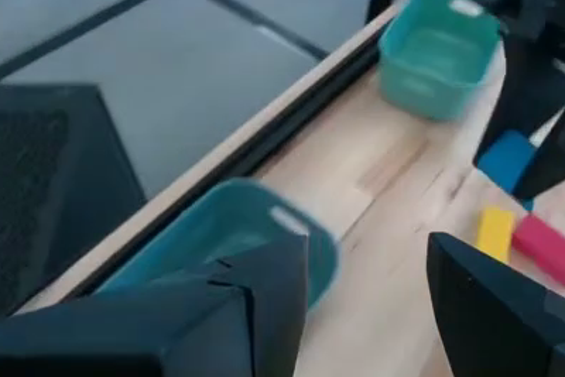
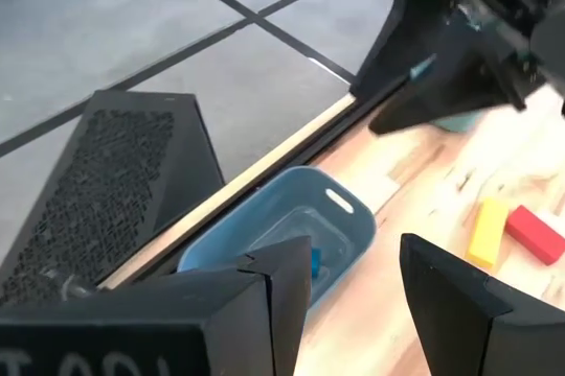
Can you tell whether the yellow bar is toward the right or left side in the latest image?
right
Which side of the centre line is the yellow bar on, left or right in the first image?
right
